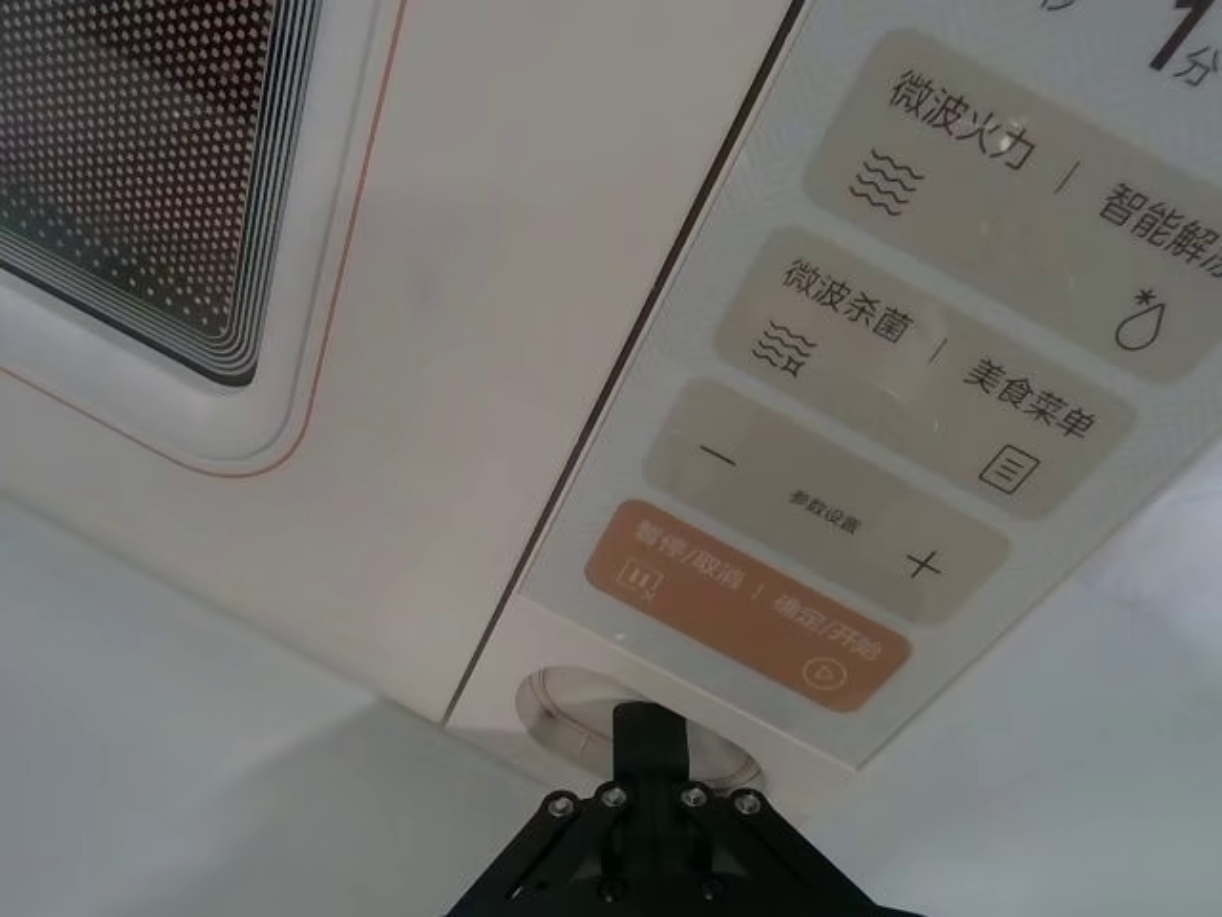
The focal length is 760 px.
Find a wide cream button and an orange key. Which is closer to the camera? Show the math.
Wide cream button: at (556, 692), depth ≈ 16.4 cm
Orange key: at (743, 606), depth ≈ 13.9 cm
Compare the depths: 13.9 < 16.4
Closer: orange key
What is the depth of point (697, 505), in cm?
13.2
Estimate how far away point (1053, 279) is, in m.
0.100
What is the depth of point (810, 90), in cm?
9.7
